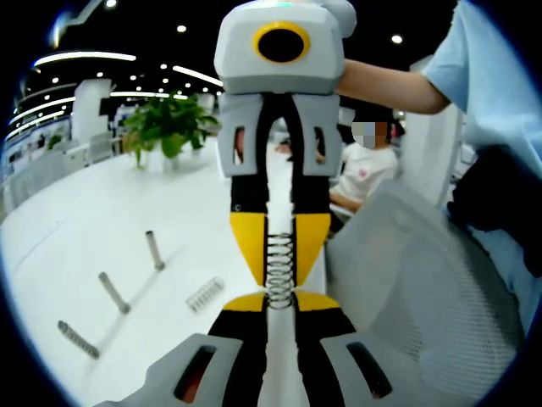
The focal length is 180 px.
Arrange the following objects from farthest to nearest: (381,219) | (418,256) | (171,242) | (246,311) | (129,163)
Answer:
(129,163)
(171,242)
(381,219)
(418,256)
(246,311)

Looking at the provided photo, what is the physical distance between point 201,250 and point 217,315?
114mm

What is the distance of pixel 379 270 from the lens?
182 millimetres

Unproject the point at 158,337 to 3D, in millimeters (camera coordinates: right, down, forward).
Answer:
(-118, 130, 116)

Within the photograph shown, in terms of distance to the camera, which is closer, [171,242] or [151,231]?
[151,231]

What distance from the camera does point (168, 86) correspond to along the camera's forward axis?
373.7 cm

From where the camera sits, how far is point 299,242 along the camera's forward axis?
0.10 metres

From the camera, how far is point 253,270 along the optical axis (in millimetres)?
102

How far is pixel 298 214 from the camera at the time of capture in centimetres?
10.2

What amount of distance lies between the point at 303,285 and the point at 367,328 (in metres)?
0.10

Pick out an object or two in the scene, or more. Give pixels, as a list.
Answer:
- held spring (279, 267)

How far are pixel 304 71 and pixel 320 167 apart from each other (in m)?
0.06

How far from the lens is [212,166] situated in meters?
0.68

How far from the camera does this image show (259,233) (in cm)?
10.1

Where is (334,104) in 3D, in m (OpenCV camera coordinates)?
(0.040, -0.071, 0.105)

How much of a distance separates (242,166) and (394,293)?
7.70 inches

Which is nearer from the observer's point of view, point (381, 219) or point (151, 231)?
point (151, 231)

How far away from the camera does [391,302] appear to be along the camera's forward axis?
0.15m
